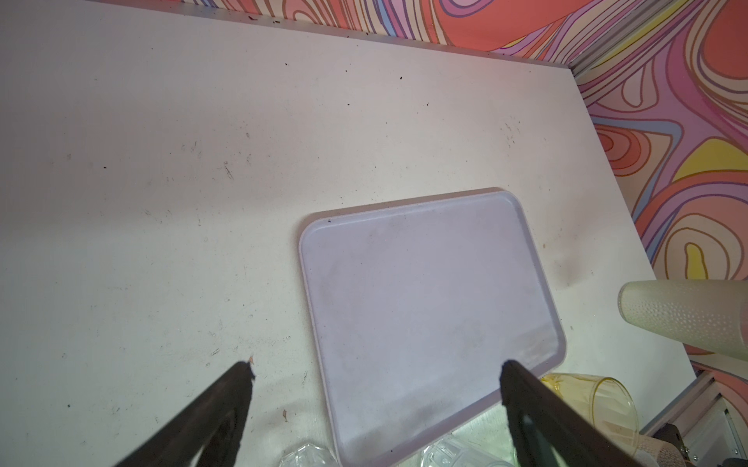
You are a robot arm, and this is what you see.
Prompt: Please find the distance between the lilac tray located at (429,294) and the gripper's fingertips.
A: 58.7 cm
B: 27.8 cm
Response: B

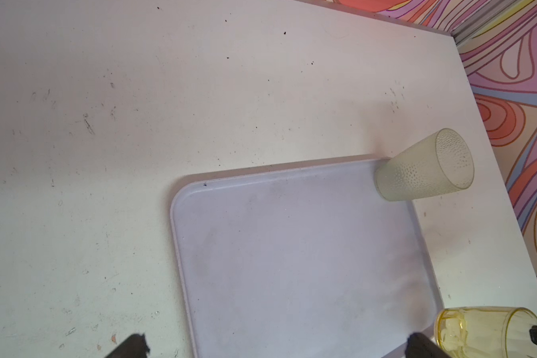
Prompt: Please find the distance between the lilac tray located at (304,261) and the gripper's fingertips.
A: 8.9 cm
B: 25.8 cm
C: 15.1 cm
D: 43.9 cm
Response: B

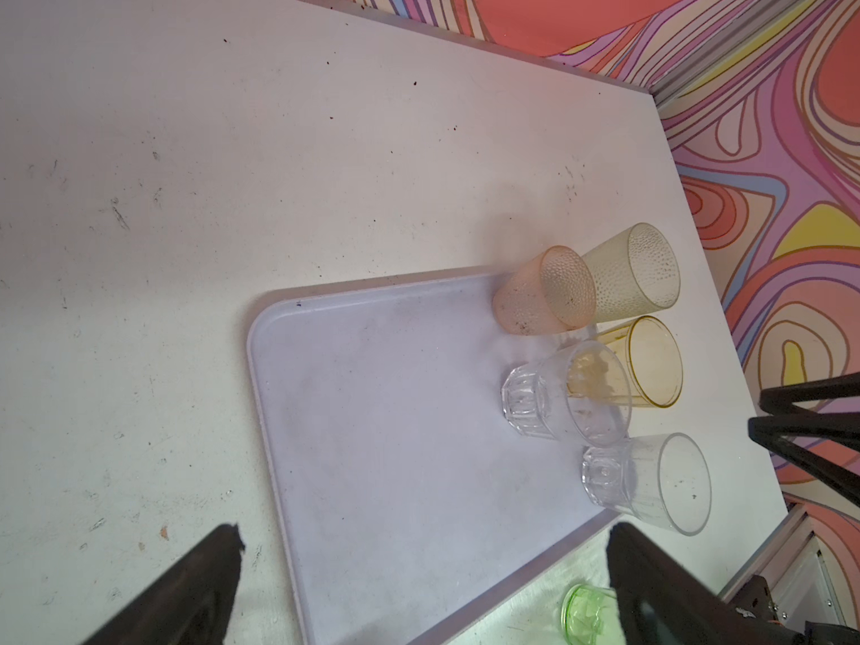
Prompt: Please find the distance between the tray located at (429,509) and the gripper's fingertips.
A: 24.2 cm
B: 16.9 cm
C: 34.7 cm
D: 49.7 cm
Response: A

